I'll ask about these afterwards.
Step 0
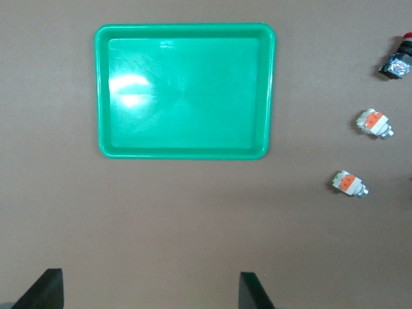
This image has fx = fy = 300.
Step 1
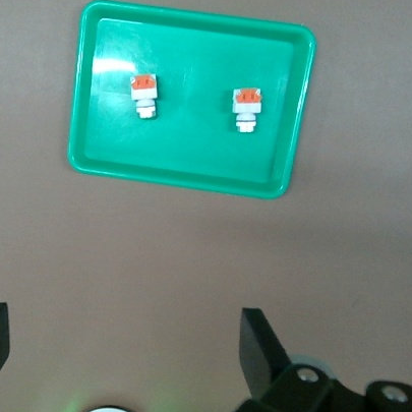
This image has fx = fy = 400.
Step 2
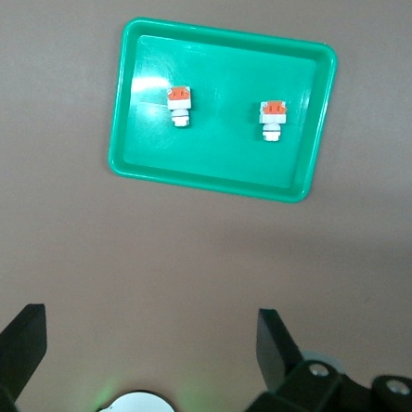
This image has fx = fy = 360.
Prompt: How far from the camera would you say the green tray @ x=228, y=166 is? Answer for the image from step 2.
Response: The range from the camera to the green tray @ x=228, y=166 is 61.8 centimetres.

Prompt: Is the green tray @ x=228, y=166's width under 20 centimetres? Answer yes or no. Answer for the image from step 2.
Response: no

